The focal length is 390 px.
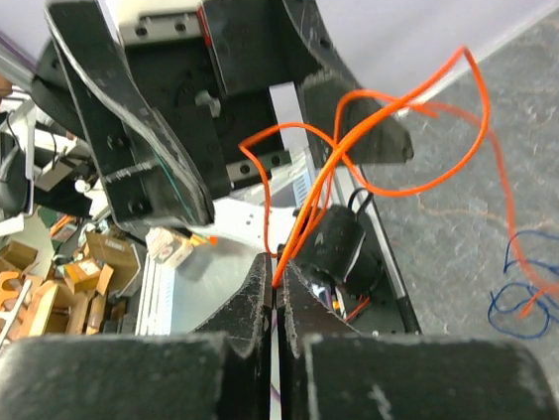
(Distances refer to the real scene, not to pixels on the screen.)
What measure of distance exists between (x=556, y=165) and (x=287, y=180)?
425 millimetres

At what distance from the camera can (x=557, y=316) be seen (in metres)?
0.36

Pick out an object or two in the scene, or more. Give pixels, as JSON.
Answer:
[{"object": "looped cable", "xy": [313, 198]}]

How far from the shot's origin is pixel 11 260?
399.4cm

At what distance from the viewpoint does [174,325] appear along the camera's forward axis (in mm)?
755

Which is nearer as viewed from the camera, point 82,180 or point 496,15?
point 496,15

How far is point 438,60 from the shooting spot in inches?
25.10

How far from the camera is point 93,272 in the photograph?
2.41 m

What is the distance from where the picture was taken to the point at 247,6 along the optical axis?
207 mm

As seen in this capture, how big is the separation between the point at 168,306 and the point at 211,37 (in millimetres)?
692

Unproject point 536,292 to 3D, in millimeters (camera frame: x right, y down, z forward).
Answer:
(257, 82, 381)

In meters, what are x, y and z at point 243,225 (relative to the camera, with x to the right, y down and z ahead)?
(-0.045, 0.020, 0.481)

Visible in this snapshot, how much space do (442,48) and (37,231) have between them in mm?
4886

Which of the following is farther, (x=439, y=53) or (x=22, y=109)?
(x=439, y=53)

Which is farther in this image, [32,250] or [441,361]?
[32,250]

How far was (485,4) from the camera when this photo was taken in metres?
0.58

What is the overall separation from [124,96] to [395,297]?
1.354 feet

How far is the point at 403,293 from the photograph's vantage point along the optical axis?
474mm
